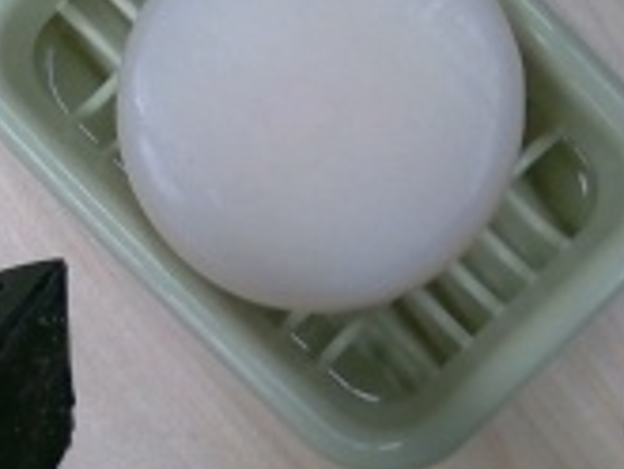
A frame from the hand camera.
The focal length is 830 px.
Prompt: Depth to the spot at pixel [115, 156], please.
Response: ~157 mm.

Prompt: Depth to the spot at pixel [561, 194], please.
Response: ~163 mm.

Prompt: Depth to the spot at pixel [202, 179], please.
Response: ~126 mm.

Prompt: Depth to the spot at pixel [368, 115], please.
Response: ~125 mm.

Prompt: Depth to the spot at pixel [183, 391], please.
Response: ~181 mm.

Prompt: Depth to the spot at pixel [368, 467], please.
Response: ~149 mm.

